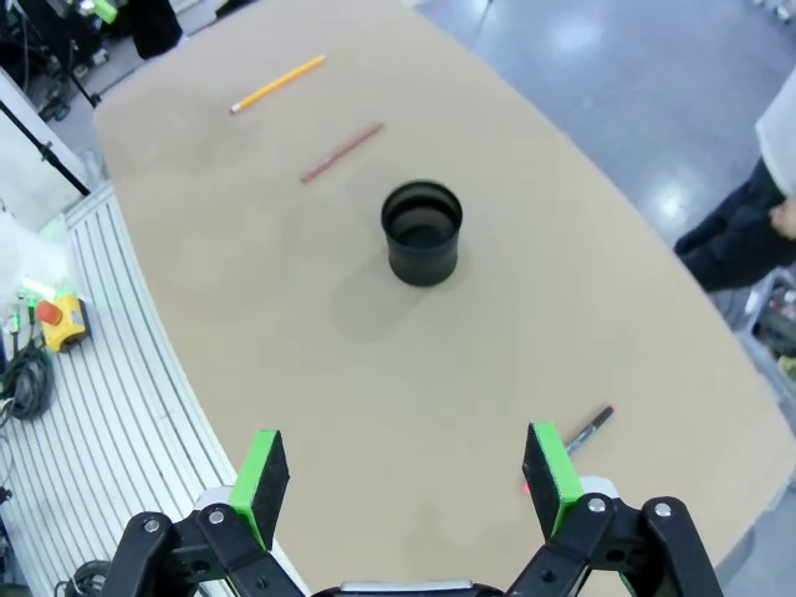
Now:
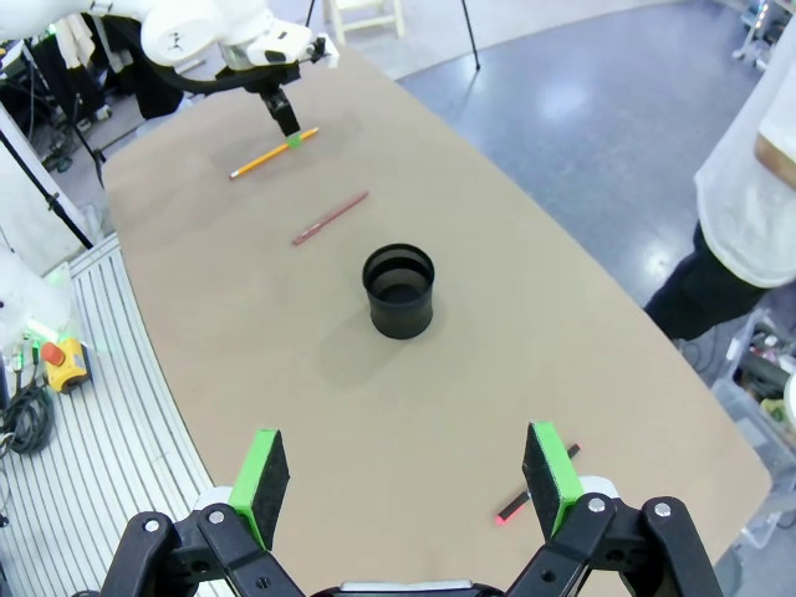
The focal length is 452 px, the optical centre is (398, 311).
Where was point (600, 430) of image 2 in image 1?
[635, 390]
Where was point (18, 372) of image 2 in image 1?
[14, 334]
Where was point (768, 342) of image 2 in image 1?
[787, 298]
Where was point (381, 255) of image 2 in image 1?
[402, 193]
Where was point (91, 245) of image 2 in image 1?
[88, 193]
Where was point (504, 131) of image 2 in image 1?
[519, 63]
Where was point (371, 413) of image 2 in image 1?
[390, 368]
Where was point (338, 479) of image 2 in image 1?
[356, 441]
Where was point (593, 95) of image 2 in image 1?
[611, 30]
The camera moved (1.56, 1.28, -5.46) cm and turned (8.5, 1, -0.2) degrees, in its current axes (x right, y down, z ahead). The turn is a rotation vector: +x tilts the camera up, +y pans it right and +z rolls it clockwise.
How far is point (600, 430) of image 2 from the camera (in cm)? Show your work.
Match in image 1: (635, 390)
Lens distortion: too large to triangulate
Depth by eye ≈ 51.2 cm
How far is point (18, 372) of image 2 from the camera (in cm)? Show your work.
Match in image 1: (14, 334)
Lens distortion: too large to triangulate
Depth by eye ≈ 64.7 cm
